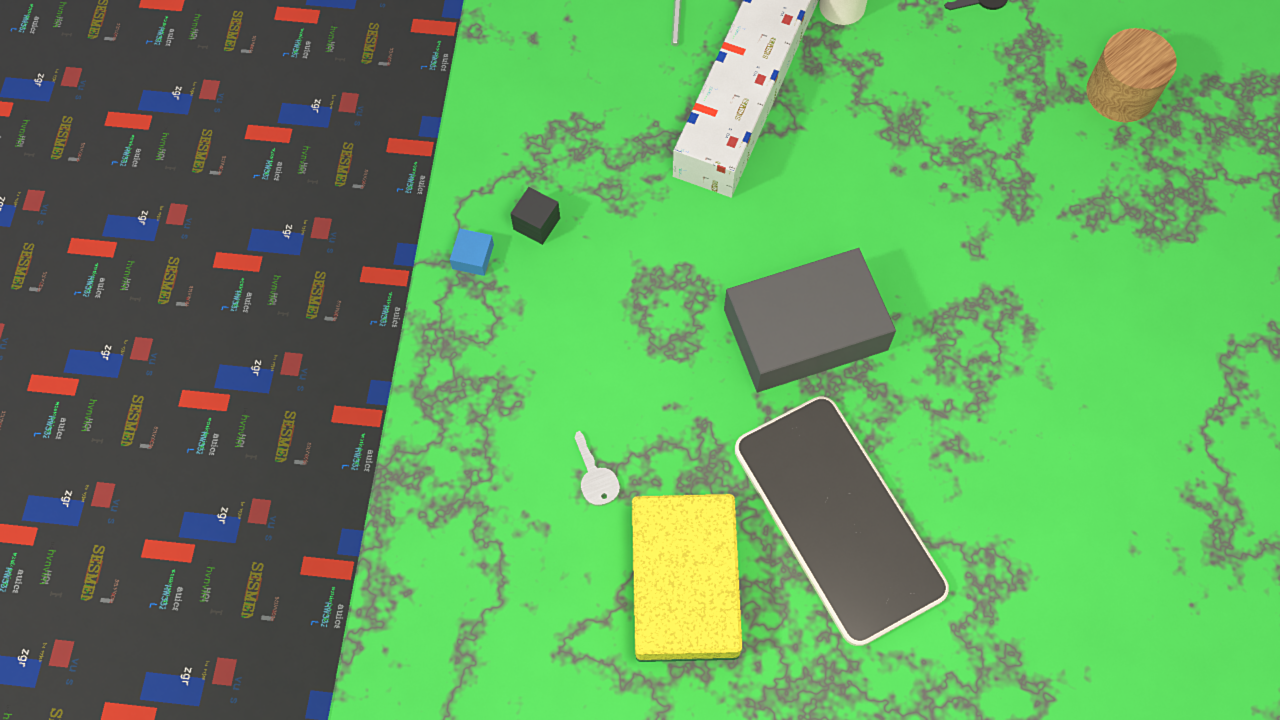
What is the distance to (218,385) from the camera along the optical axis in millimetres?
1709

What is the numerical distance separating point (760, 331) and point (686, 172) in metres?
0.140

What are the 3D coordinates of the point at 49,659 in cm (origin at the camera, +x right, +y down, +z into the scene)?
(-65.5, 33.2, 158.6)

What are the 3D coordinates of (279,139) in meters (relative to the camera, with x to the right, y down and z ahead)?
(-0.463, -0.283, 1.838)

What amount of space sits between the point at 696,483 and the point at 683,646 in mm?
115

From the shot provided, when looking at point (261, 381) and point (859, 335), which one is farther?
point (261, 381)

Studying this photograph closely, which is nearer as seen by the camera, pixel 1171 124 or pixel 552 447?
pixel 552 447

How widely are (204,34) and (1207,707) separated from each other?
5.004 ft

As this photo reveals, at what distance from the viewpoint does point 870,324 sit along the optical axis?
931mm

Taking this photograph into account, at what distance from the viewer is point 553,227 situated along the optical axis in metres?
0.996

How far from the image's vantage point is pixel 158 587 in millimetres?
1617

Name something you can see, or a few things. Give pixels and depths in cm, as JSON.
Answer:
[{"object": "block", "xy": [472, 252], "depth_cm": 97.5}, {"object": "key", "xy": [596, 478], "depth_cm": 92.5}]

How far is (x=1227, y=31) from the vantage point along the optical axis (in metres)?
1.058

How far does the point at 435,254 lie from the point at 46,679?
34.98 inches

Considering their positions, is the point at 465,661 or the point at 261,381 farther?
the point at 261,381

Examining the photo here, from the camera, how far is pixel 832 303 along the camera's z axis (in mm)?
937

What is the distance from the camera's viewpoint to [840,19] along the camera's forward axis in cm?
105.6

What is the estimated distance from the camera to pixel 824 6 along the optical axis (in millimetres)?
1055
